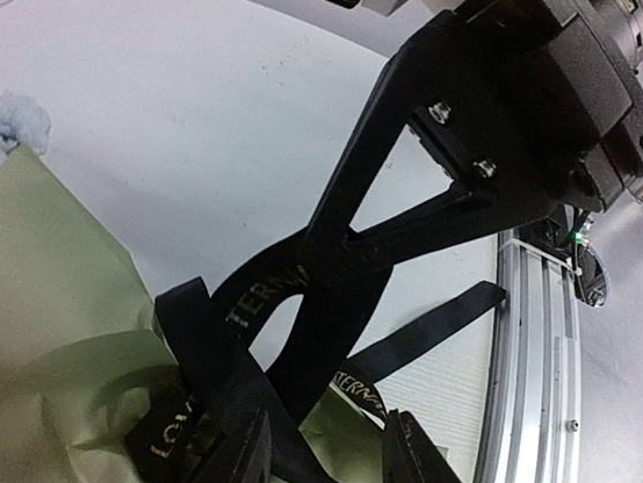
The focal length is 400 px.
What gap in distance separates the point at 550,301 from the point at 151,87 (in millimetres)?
441

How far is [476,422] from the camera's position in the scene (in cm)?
25.7

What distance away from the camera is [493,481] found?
0.224 m

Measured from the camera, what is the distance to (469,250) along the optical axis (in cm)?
35.2

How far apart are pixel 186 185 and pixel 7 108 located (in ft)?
0.531

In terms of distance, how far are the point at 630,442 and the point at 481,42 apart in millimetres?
393

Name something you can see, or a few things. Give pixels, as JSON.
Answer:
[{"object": "ribbon strand", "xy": [250, 292]}]

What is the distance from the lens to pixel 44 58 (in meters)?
0.330

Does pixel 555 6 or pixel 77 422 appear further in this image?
pixel 77 422

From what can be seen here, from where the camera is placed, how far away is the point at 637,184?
1.728ft

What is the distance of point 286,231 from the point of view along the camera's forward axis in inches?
11.87

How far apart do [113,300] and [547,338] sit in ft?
1.094

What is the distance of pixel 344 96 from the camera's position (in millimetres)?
425

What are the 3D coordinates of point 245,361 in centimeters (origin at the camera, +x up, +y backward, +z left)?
(-4.6, -14.6, 2.9)

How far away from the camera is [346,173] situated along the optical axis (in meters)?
0.113

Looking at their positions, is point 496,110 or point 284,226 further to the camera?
point 284,226

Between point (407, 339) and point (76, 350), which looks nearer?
point (76, 350)

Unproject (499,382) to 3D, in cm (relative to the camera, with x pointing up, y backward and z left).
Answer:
(-11.1, -27.5, -13.8)
